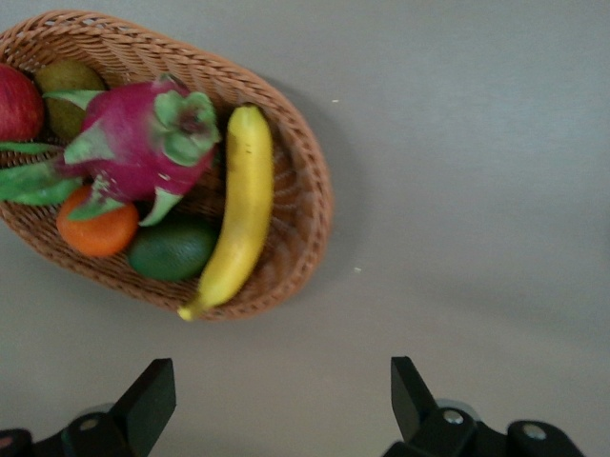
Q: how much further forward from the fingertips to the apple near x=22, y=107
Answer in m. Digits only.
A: 0.152
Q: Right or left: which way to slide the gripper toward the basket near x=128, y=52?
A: left
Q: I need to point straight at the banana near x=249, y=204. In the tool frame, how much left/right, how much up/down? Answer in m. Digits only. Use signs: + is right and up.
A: (-0.040, 0.063)
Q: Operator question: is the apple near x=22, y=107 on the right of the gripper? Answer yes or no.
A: No
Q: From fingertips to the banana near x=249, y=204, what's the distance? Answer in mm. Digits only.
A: 195
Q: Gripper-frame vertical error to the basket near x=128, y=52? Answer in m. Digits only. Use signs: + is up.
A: 0.193
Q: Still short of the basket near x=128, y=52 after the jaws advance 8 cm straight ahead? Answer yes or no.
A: Yes
